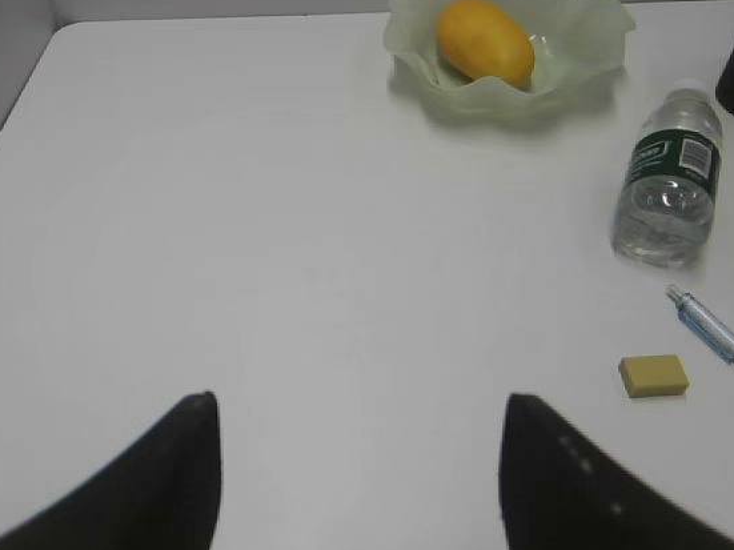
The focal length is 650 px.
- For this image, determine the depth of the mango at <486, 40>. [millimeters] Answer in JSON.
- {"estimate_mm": 558}
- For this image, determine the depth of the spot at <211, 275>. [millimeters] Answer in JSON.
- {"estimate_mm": 452}
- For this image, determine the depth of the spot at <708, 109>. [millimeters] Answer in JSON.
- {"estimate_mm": 484}
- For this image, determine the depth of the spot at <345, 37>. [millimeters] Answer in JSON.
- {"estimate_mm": 652}
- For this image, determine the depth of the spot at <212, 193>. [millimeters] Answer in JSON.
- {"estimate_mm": 506}
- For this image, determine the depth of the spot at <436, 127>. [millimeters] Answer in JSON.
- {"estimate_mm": 557}
